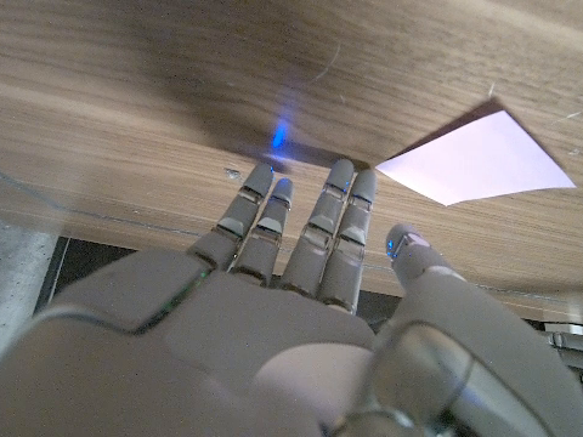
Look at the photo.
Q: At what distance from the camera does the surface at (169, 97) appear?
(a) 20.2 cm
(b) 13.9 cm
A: b
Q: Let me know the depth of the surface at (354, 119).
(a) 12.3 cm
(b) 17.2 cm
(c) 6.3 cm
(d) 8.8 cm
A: a
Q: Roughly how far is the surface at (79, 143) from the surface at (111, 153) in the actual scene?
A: 2.1 cm.
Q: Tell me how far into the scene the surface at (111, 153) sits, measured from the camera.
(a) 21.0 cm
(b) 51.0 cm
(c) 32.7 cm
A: a
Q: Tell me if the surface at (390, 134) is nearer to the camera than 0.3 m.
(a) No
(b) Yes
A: b
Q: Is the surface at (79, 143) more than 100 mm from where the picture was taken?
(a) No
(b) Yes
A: b
